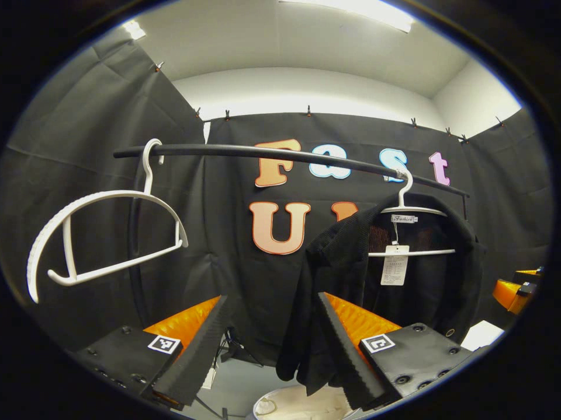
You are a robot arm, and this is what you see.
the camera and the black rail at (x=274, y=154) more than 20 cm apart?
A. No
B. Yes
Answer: B
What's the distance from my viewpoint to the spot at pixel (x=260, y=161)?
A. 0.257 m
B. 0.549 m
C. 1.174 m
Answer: C
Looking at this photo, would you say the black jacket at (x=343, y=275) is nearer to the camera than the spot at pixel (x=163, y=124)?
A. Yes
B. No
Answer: A
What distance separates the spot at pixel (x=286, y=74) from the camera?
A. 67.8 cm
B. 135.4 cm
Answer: B
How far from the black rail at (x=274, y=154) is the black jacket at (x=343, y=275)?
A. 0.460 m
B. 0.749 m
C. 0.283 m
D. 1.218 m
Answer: C
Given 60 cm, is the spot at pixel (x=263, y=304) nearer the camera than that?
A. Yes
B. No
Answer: B
